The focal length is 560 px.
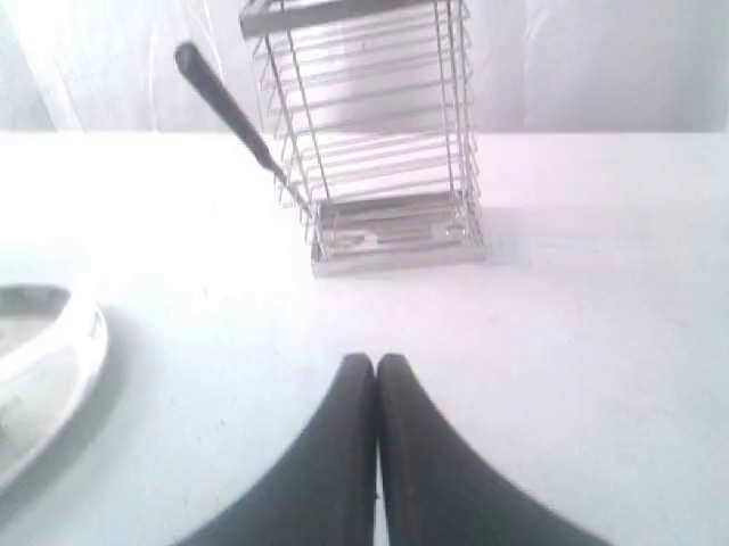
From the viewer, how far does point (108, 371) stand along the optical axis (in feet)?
1.339

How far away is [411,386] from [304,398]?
0.282 meters

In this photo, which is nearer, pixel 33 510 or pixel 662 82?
pixel 33 510

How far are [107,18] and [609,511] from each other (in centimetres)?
99.8

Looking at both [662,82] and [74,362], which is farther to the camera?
[662,82]

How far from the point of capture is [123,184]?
72.1cm

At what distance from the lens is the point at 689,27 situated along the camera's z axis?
25.38 inches

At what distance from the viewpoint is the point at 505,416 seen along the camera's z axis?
33.7 cm

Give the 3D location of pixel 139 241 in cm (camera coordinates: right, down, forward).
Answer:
(-22.9, -0.6, 57.9)

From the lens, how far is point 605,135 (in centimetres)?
70.9

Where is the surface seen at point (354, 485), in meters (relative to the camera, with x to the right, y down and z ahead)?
(-0.001, 0.029, 0.070)

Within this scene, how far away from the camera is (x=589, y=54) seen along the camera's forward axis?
0.695 metres

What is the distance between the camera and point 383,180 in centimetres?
65.4

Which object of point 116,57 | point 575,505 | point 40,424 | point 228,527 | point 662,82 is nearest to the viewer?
point 228,527

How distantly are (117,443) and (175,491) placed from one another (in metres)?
0.060

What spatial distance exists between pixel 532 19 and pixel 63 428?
0.652 meters

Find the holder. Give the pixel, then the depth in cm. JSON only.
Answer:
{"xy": [377, 137], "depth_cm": 76.9}

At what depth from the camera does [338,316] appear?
0.437 m
